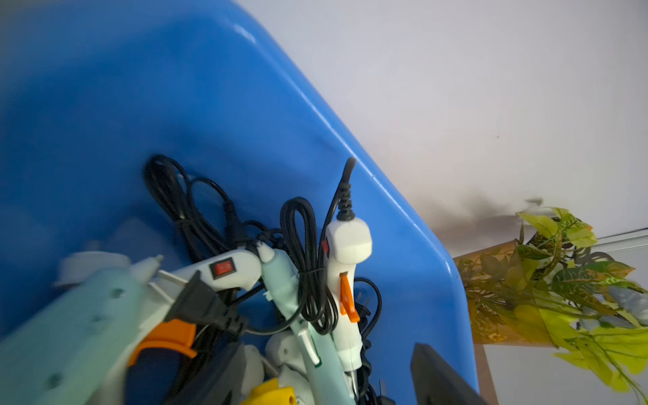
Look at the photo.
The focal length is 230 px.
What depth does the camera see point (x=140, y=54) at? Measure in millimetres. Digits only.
96
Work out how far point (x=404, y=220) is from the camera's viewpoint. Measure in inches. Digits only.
8.2
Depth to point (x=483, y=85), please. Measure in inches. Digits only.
7.5
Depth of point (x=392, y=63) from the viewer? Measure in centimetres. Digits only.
17.5
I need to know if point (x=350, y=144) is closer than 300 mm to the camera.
yep
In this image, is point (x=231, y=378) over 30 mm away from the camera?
yep
